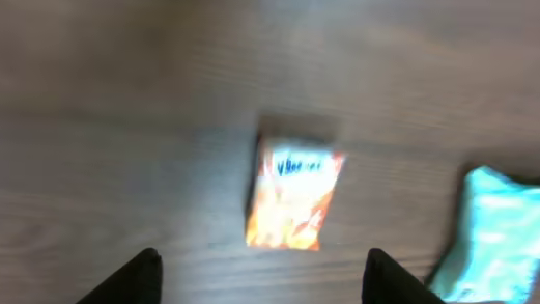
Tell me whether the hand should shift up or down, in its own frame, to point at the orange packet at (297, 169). Down
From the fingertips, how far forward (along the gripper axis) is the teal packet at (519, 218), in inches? 5.3 in
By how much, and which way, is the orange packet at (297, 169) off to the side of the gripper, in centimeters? 2.6 cm to the right
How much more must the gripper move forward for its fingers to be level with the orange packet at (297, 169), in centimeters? 11.9 cm
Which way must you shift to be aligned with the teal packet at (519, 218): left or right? Right
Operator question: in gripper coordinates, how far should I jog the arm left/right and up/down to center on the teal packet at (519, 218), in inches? 7.9 in to the right, then 3.5 in down
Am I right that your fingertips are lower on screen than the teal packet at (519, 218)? Yes
